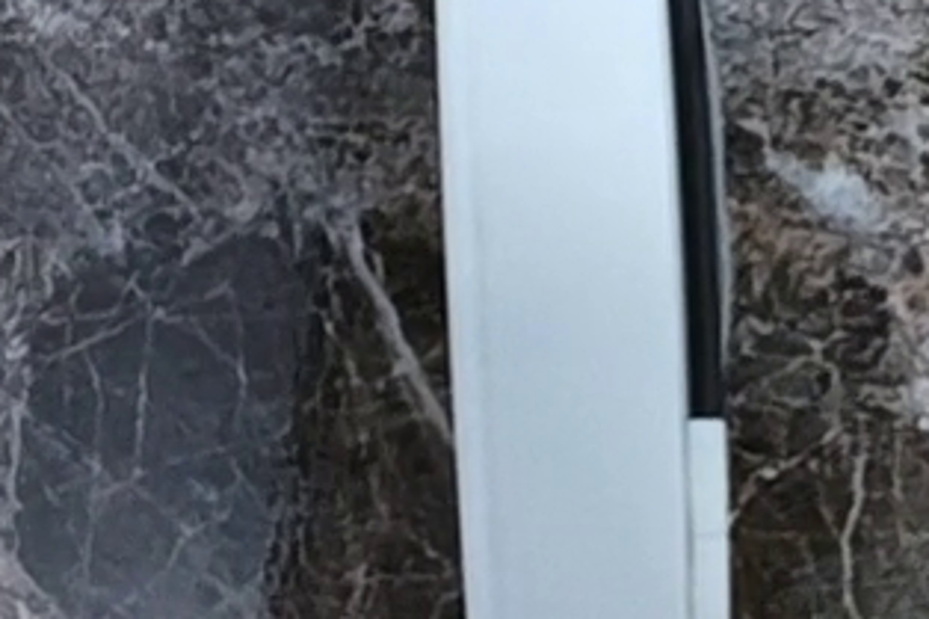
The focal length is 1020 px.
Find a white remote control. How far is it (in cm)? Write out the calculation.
Position in the image: (572, 448)
Edges: (456, 451), (725, 438)
Span in pixels = sqrt((725 - 456)**2 + (451 - 438)**2) = 269 px
True span ~ 2.4 cm
Depth = focal length * true span / span in pixels = 1020 * 2.4 / 269 = 9.1 cm
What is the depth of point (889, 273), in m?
0.117
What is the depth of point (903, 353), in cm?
11.7
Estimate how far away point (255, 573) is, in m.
0.122
